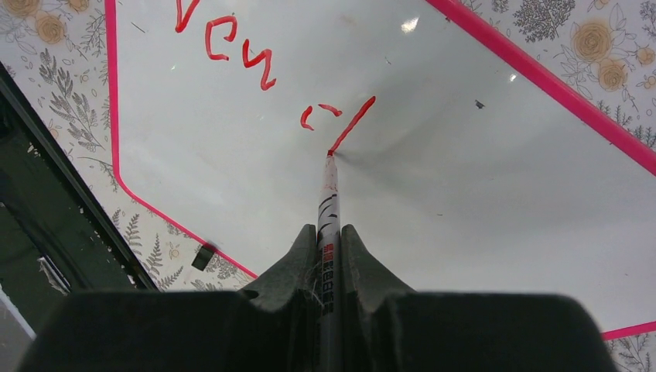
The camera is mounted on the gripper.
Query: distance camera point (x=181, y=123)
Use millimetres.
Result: 225
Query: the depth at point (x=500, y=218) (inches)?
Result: 7.2
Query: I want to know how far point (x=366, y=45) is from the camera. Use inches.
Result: 5.9
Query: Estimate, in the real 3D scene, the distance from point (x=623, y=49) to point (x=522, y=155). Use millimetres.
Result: 304
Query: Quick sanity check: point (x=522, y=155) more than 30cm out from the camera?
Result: no
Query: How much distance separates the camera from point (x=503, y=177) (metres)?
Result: 0.167
